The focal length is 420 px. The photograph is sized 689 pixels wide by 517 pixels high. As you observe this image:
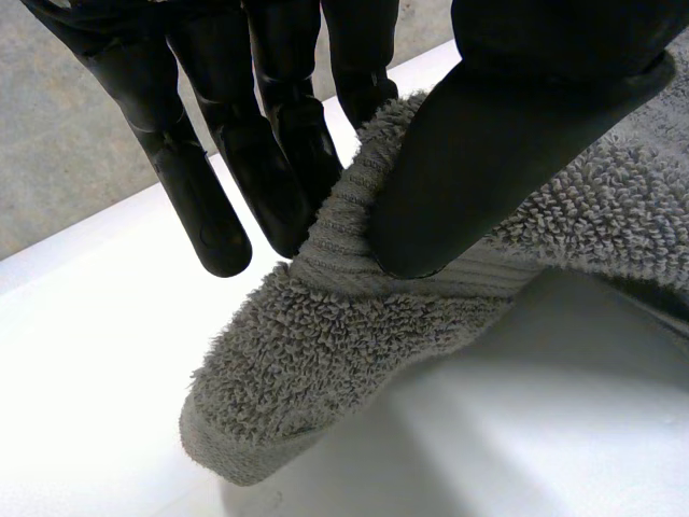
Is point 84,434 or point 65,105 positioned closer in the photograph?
point 84,434

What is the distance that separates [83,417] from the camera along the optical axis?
0.798 feet

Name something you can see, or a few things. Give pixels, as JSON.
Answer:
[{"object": "towel", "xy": [322, 354]}]

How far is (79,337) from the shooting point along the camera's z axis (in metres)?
0.318

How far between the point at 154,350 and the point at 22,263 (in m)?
0.395

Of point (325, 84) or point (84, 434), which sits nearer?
point (84, 434)

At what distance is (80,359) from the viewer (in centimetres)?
29.5

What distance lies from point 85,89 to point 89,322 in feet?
1.226

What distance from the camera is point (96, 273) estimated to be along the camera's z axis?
1.350 ft

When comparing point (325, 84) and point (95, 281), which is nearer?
point (95, 281)

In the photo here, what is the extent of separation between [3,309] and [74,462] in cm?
29.3

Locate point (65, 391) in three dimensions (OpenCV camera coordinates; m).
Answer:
(-0.180, 0.083, 0.269)

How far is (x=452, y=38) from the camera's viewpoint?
29.13 inches

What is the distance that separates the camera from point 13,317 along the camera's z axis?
1.304 feet

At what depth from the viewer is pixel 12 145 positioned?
53.7 centimetres

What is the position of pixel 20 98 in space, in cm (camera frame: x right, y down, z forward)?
(-40.5, -20.4, 52.2)

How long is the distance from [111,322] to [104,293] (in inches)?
2.24

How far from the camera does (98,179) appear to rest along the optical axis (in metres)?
0.593
